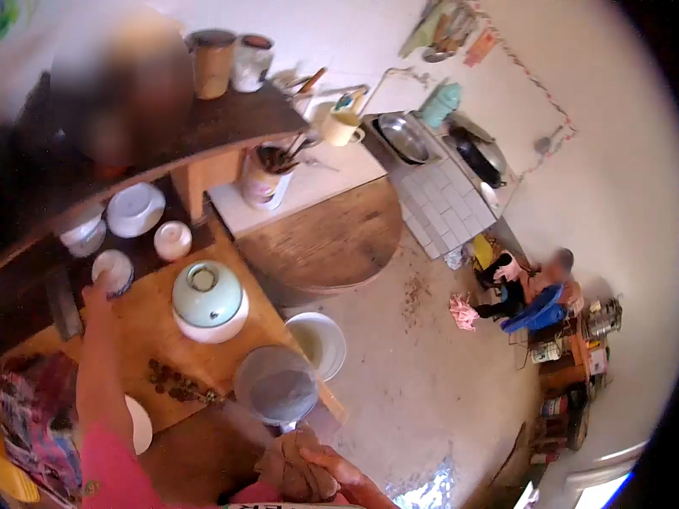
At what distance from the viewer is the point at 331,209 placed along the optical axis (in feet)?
2.799

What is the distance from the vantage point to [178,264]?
1.856 feet

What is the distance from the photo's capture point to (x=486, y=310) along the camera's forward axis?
6.152 ft

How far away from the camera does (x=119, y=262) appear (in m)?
0.446

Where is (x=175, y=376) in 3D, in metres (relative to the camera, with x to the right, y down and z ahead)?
(-0.352, 0.280, 0.449)

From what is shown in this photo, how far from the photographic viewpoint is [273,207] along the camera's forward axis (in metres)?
0.723

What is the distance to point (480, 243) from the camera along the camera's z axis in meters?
2.289

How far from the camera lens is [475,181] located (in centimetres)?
137.1

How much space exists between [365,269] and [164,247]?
0.592 metres

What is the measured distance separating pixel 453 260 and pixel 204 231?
71.89 inches

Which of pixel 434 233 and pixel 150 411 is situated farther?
pixel 434 233

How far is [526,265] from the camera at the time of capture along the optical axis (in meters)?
1.687

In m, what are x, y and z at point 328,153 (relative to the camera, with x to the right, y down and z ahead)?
(-0.034, -0.382, 0.937)

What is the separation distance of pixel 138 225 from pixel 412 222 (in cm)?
166.1

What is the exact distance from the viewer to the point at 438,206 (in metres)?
1.588

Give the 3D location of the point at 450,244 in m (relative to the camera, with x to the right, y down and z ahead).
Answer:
(0.772, -0.062, 1.690)

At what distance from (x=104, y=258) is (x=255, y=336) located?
1.354 feet

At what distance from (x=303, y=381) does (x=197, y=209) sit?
1.603 ft

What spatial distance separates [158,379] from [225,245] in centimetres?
39.0
